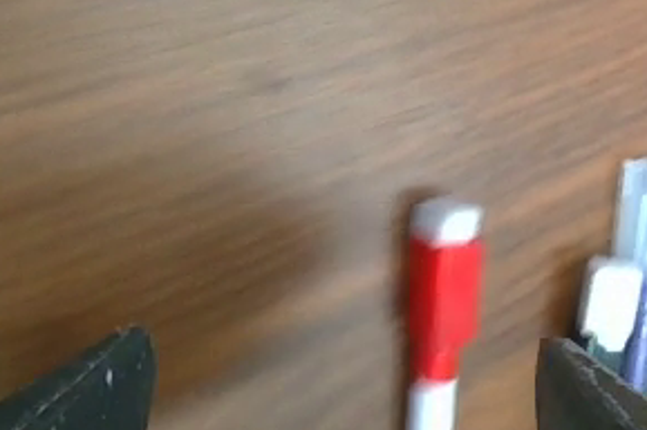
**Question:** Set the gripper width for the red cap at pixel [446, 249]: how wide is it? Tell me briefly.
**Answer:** Close to 1.4 cm.

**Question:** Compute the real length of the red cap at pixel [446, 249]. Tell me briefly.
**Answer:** Around 4.1 cm long.

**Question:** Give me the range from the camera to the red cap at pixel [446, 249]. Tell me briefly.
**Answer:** Around 18.3 cm.

